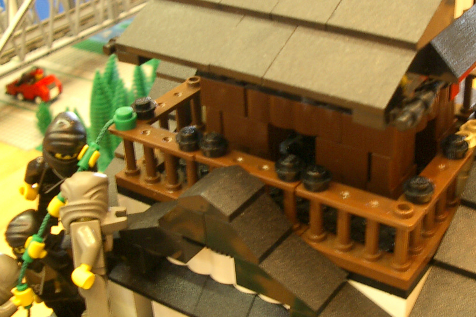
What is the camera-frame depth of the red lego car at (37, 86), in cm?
102.8
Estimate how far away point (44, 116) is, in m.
0.924
